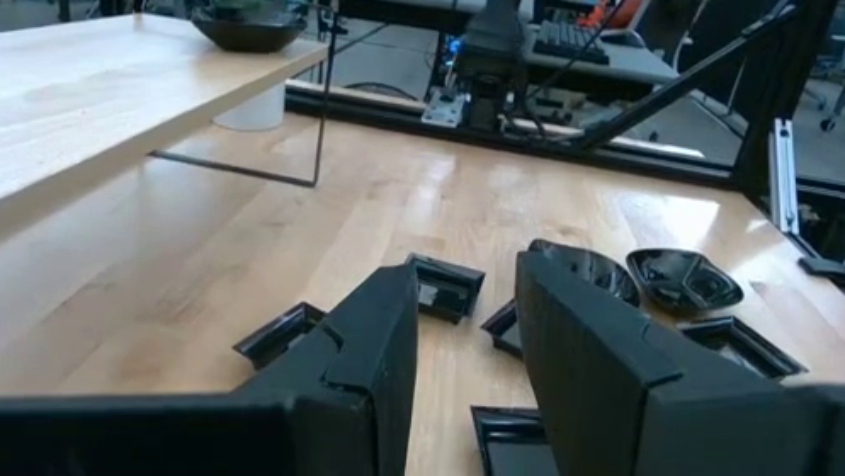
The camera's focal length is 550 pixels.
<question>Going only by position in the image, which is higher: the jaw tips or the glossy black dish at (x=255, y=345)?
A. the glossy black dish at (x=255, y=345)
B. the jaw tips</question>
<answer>B</answer>
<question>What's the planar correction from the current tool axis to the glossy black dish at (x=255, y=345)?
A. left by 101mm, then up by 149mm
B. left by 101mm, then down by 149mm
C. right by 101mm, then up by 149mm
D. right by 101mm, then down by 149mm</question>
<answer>B</answer>
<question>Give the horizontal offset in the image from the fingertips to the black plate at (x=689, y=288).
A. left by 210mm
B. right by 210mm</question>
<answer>B</answer>
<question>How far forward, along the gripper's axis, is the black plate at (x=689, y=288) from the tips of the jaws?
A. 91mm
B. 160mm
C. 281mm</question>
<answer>C</answer>
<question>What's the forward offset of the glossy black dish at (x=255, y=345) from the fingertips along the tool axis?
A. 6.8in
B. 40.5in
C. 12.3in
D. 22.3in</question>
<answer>A</answer>
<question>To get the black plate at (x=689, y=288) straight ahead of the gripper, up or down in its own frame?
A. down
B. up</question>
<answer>A</answer>
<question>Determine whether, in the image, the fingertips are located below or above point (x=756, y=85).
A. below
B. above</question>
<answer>A</answer>
